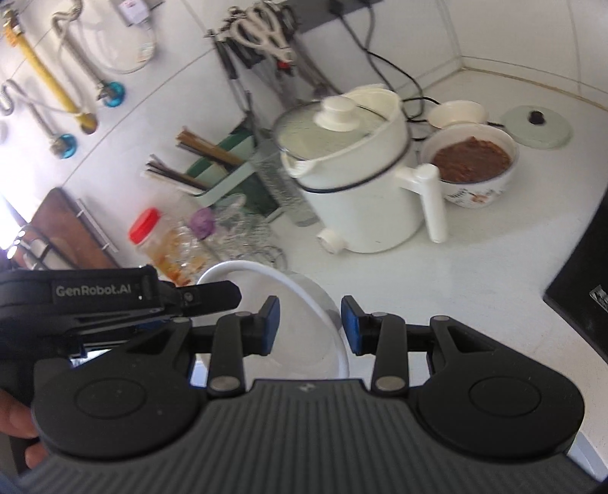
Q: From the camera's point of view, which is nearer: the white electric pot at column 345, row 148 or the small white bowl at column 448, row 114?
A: white electric pot
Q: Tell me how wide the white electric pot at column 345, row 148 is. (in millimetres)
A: 146
